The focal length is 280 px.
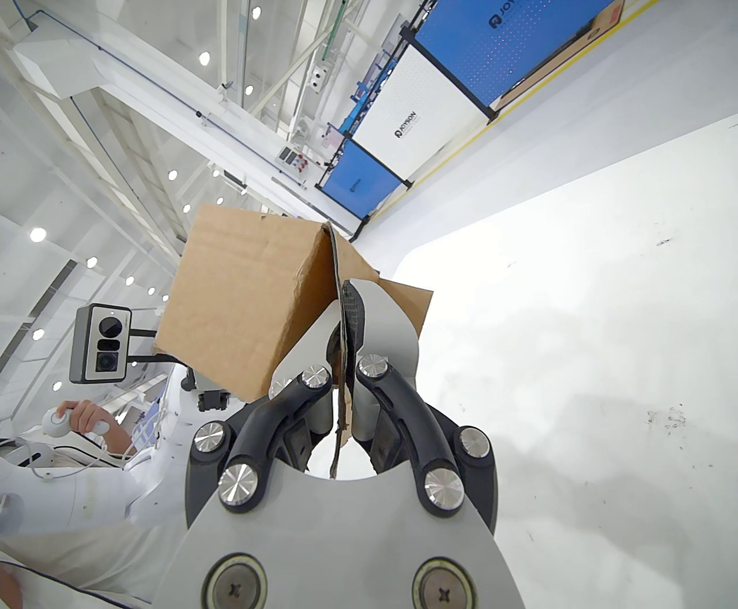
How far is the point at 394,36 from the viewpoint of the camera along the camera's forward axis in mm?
3689

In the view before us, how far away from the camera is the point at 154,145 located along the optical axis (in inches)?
158.53

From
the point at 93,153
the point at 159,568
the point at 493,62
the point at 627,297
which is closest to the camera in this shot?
the point at 627,297

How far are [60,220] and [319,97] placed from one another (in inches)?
168.64

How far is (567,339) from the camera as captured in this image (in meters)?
0.275

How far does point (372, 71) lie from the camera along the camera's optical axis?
3979 millimetres

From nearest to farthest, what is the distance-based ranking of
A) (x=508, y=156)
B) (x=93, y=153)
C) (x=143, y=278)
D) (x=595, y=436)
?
(x=595, y=436), (x=508, y=156), (x=93, y=153), (x=143, y=278)

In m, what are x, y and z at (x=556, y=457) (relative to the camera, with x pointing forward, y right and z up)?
(0.230, 0.177, -0.131)

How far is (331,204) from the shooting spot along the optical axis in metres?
4.395

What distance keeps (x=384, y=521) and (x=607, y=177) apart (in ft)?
1.532

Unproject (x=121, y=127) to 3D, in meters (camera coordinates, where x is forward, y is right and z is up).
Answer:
(3.593, -3.079, 2.401)

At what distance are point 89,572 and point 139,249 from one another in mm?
5960

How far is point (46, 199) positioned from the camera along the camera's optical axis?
3.304 m

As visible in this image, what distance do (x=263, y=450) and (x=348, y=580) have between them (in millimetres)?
30

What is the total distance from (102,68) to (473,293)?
13.742ft

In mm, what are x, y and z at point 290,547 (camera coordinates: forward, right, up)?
(51, -11, -45)

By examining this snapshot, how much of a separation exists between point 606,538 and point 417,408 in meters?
0.231

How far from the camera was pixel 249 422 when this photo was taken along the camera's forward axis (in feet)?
0.234

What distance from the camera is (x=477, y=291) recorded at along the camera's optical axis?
0.440 m

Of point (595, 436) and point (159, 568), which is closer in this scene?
point (595, 436)

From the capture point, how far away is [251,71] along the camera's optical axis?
15.029ft

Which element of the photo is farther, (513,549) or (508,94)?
(508,94)

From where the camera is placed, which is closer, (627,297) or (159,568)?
(627,297)
